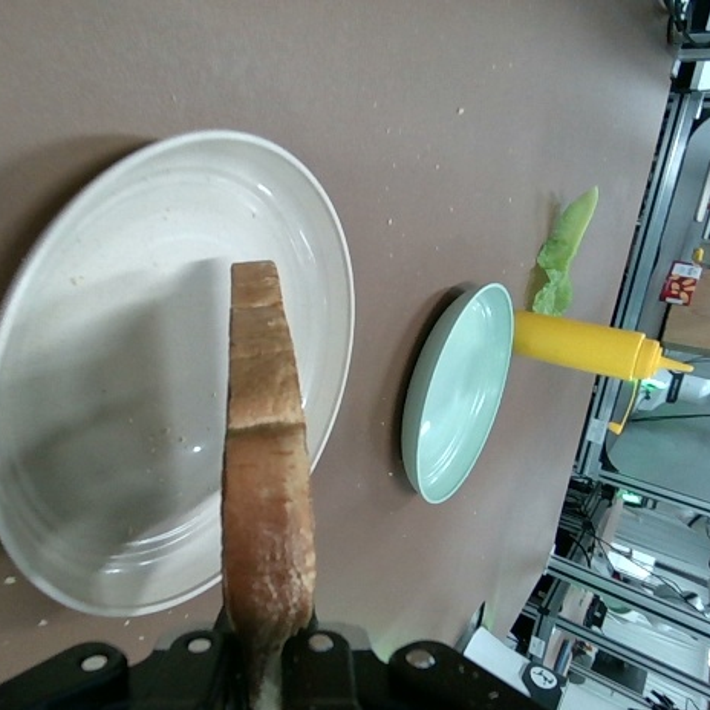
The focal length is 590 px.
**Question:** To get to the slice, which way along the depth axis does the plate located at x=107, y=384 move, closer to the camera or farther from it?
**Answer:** Closer

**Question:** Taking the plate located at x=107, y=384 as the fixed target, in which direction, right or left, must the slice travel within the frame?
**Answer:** Left

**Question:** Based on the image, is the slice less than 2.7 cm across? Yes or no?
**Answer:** Yes

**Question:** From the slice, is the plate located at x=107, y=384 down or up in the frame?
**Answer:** Up

